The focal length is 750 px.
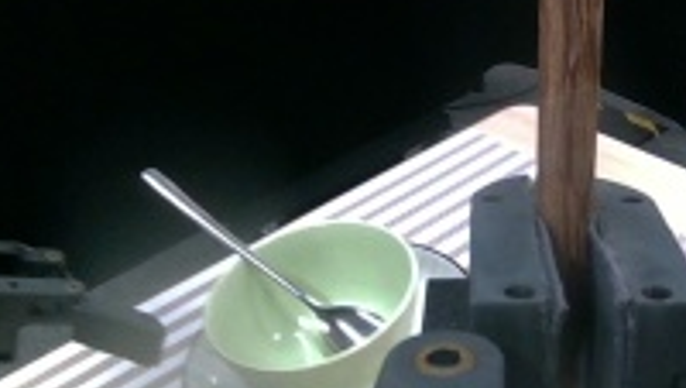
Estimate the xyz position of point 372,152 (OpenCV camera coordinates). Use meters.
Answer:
(0.075, -0.095, 1.729)

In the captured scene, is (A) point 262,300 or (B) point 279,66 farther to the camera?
(B) point 279,66

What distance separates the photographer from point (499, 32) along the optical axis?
183.4 centimetres

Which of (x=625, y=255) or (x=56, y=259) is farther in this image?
(x=56, y=259)

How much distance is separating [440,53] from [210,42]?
56.7 cm

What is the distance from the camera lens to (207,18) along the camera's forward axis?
140.8 cm

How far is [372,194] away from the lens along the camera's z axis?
0.630 metres

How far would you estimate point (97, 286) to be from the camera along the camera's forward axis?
1.486 m

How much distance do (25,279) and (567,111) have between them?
12.39 inches

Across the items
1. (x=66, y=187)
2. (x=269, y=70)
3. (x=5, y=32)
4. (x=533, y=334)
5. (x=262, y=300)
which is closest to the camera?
(x=533, y=334)

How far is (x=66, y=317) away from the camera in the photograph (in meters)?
0.353

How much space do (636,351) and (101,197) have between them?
142.6cm

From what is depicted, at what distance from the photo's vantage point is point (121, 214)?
146.3cm

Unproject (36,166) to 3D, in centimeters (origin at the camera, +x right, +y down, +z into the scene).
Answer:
(-49.1, -4.6, 134.5)

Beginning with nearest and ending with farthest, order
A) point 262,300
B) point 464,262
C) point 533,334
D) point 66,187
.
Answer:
point 533,334 → point 262,300 → point 464,262 → point 66,187

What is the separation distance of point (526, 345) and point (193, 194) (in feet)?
4.874

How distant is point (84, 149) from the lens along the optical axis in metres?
1.379

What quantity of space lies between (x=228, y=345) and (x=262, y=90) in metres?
1.134

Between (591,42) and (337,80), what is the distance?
1.550 metres

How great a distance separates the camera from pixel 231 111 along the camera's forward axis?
1.507m

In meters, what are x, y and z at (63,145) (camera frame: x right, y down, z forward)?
(-0.454, -0.081, 1.357)

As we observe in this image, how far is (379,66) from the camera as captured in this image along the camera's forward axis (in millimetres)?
1666

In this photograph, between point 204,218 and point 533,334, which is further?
point 204,218
